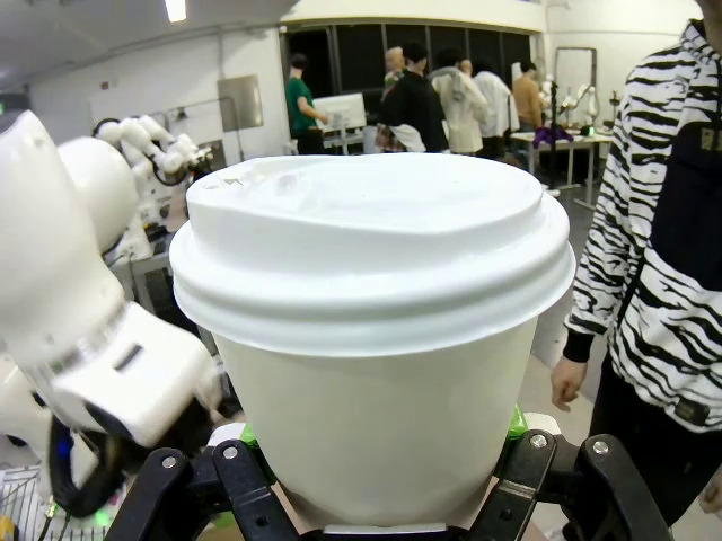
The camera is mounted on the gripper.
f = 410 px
How far from the camera would you say the spot at pixel (61,72) is? Roughly is fine. Say it as you would aloud.
=> Four hundred twenty-four centimetres
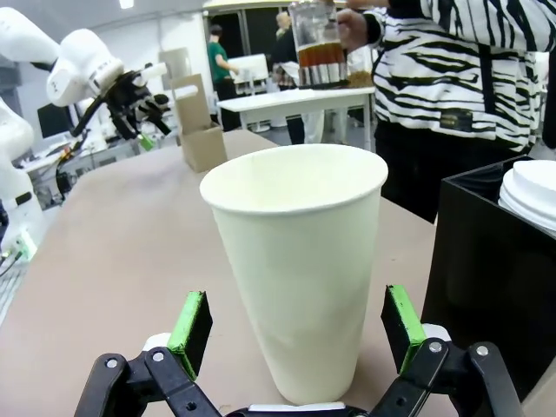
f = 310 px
How far from the camera would you say the upright white paper cup at pixel (294,217) is? Roughly is fine. Say it as you would aloud.
=> Eleven centimetres
